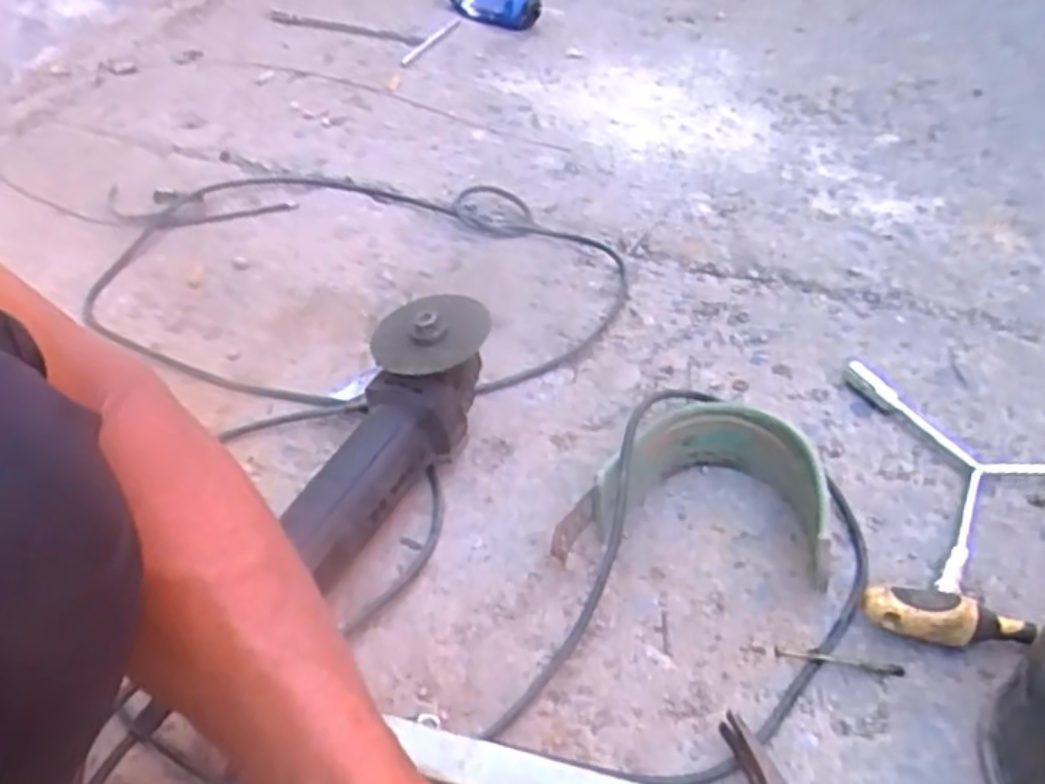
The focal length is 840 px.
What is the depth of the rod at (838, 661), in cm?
53.1
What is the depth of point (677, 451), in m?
0.567
